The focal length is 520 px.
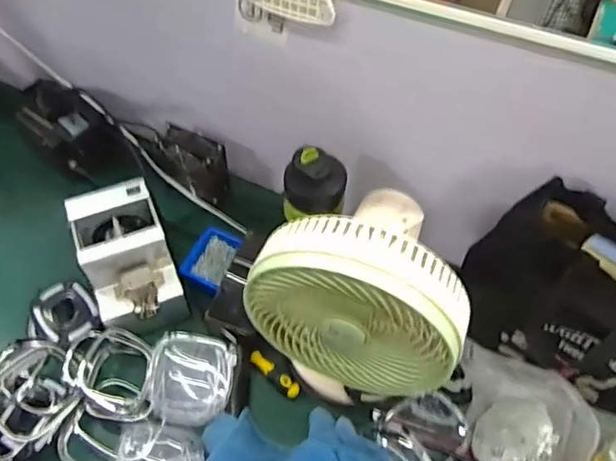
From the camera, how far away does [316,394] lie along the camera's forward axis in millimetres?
711

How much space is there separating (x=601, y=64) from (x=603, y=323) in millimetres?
265

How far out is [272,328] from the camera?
0.58m

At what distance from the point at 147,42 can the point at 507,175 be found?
36.16 inches

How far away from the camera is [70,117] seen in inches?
34.47

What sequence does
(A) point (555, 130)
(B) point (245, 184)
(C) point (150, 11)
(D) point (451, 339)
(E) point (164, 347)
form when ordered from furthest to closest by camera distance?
(C) point (150, 11)
(B) point (245, 184)
(A) point (555, 130)
(E) point (164, 347)
(D) point (451, 339)

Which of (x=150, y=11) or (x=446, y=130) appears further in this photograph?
(x=150, y=11)

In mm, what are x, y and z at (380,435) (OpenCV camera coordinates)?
(93, 271, 674)

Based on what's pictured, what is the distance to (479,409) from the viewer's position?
2.297ft

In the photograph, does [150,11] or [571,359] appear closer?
[571,359]

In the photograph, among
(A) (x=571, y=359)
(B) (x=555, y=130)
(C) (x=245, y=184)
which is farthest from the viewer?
(C) (x=245, y=184)

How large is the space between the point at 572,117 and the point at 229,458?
70.9 cm

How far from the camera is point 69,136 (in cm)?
88.1

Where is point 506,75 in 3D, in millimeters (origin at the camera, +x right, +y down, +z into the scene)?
(312, -245, 877)

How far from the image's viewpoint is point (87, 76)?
1233mm

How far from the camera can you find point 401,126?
3.110 ft

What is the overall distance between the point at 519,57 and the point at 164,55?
2.836 ft

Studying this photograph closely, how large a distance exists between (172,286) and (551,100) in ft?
2.12

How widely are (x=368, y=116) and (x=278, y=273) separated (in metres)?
0.54

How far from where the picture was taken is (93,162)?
97.6cm

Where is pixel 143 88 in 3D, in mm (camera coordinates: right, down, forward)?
(-435, -372, 1349)

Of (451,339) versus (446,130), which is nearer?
(451,339)

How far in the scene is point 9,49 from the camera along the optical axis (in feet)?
3.41
